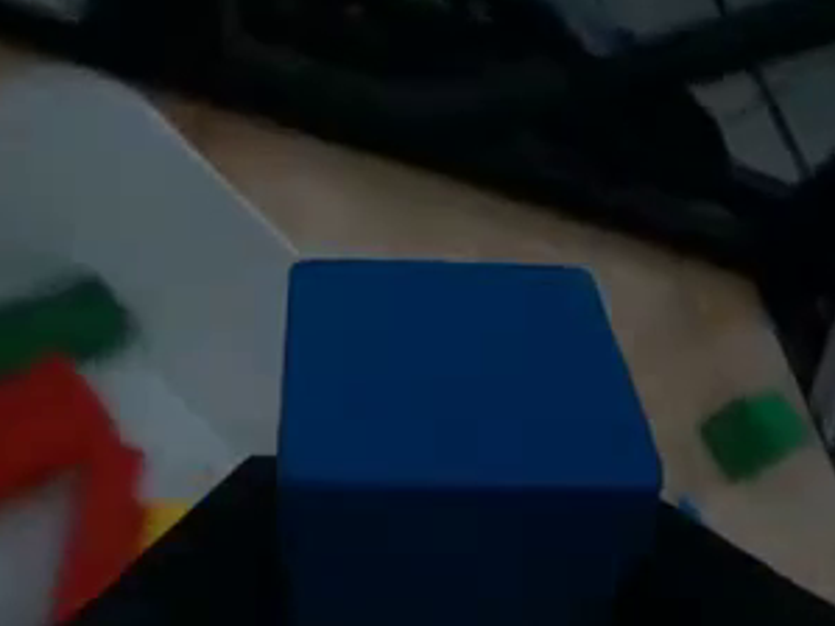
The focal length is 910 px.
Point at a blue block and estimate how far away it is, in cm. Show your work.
Position in the image: (464, 456)
Opposite edges: (280, 541), (643, 549)
Size in pixels = √((643 − 280)² + (549 − 541)²) = 363 px
Physical size ≈ 3.1 cm
Depth = focal length × physical size / size in pixels = 910 × 3.1 / 363 = 7.8 cm
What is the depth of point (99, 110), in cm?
24.9
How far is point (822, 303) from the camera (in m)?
0.491
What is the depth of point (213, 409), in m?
0.289
